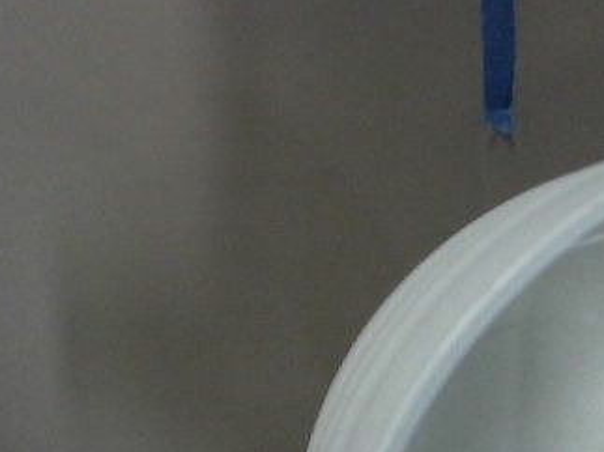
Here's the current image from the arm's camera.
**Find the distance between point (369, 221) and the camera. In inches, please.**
8.9 inches

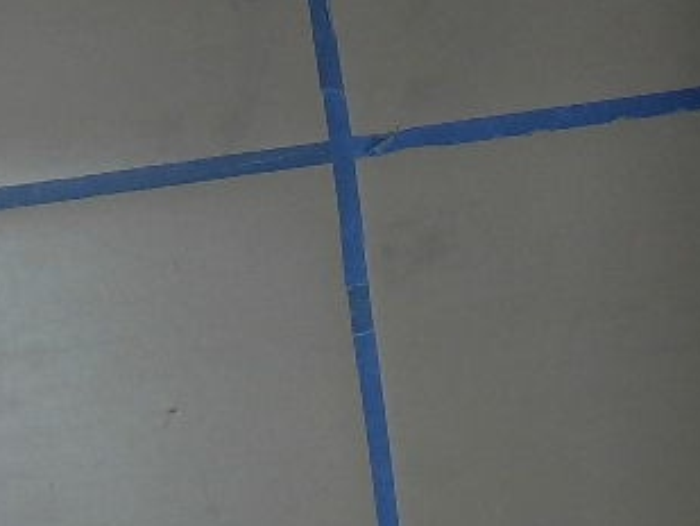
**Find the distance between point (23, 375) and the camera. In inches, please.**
19.0 inches

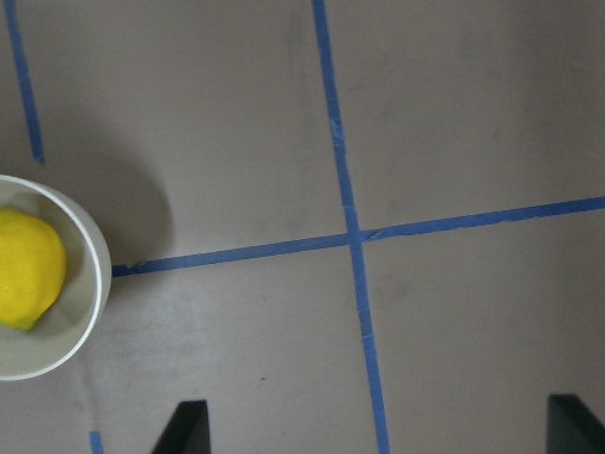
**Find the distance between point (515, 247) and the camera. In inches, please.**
17.7 inches

